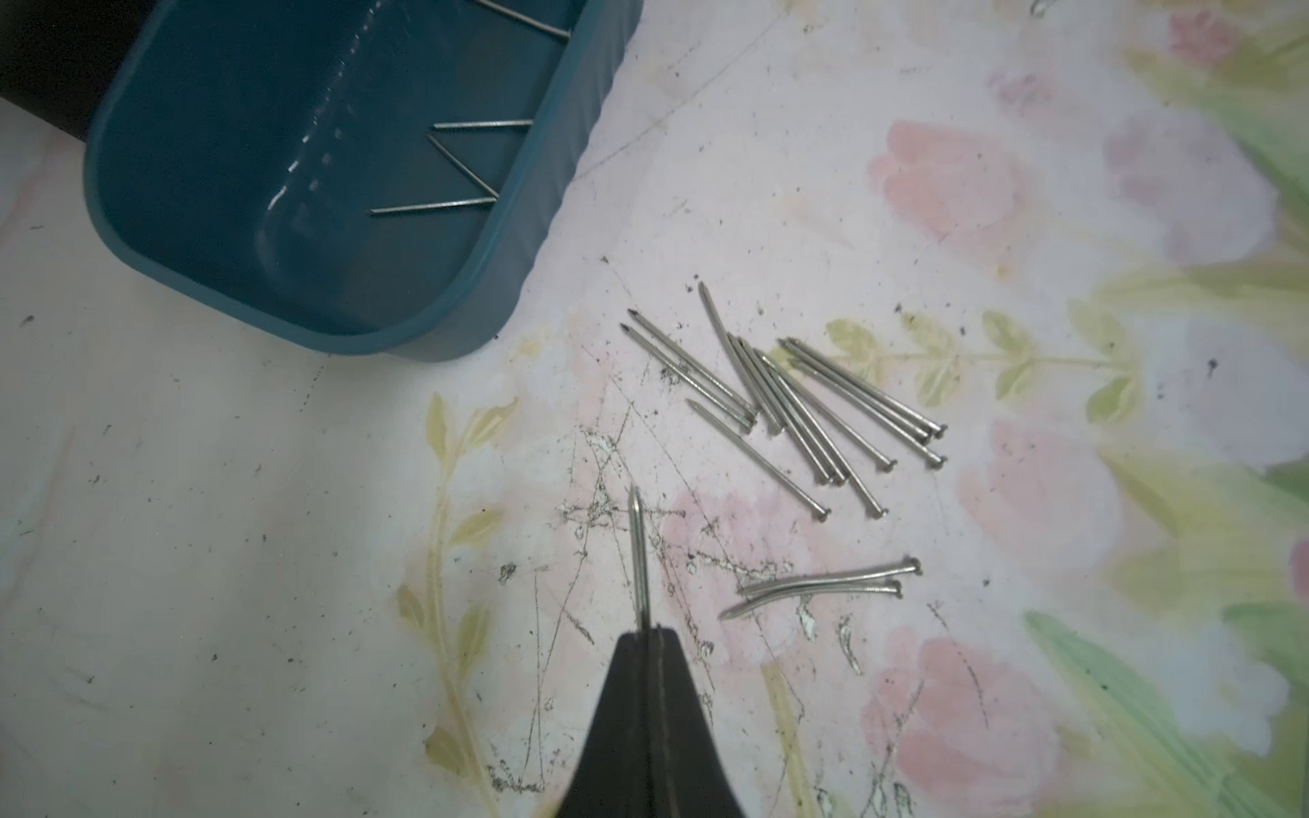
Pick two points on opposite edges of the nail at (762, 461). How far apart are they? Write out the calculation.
Actual size ≈ 7.4 cm
Opposite edges: (693, 400), (827, 517)
Size in the image = √((827 - 693)² + (517 - 400)²) = 178 px
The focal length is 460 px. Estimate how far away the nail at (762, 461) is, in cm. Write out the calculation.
Depth = focal length · actual size / size in the image = 460 · 7.4 / 178 = 19.1 cm
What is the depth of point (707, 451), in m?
0.205
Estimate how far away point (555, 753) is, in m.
0.190
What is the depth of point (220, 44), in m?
0.195
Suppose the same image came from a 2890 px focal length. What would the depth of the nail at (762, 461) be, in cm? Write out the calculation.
Depth = focal length · actual size / size in the image = 2890 · 7.4 / 178 = 120.1 cm
